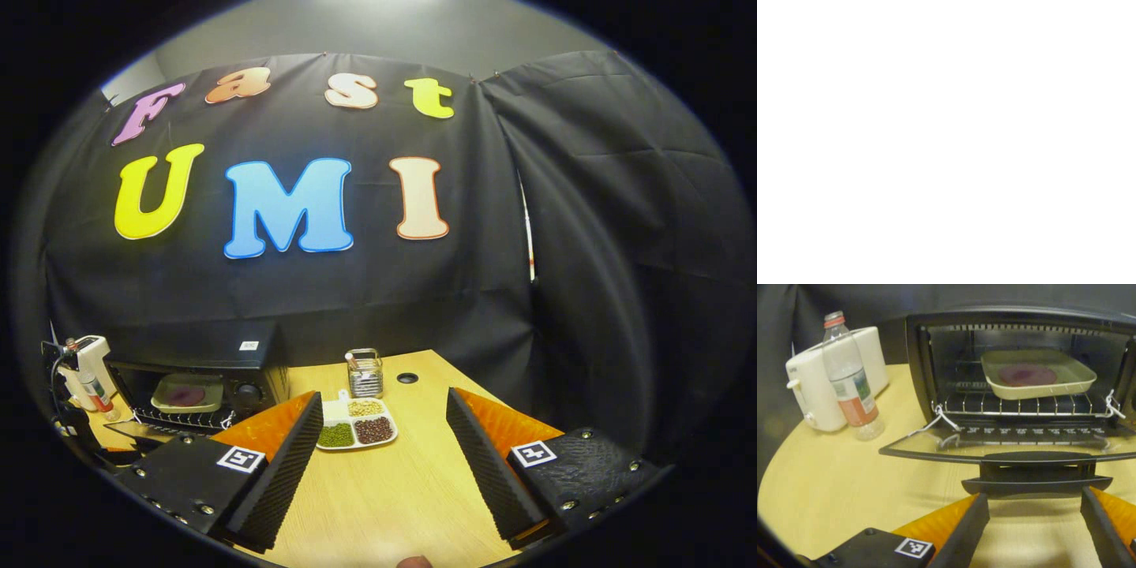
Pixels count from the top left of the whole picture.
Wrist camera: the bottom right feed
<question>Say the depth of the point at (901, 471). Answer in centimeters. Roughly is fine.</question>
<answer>30</answer>
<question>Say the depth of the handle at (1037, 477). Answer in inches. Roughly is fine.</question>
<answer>6</answer>
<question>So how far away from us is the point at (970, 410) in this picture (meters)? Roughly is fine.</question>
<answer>0.31</answer>
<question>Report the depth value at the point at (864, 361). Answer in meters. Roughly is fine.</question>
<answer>0.43</answer>
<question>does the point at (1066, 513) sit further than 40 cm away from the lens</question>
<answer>No.</answer>
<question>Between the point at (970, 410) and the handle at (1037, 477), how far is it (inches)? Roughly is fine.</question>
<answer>7</answer>
